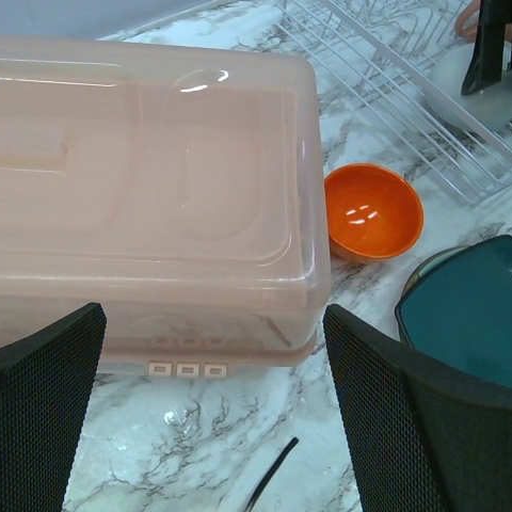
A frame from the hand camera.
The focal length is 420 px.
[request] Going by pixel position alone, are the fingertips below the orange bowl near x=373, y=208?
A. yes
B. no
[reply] A.
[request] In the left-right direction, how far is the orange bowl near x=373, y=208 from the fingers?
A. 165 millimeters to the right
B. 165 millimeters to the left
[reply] A.
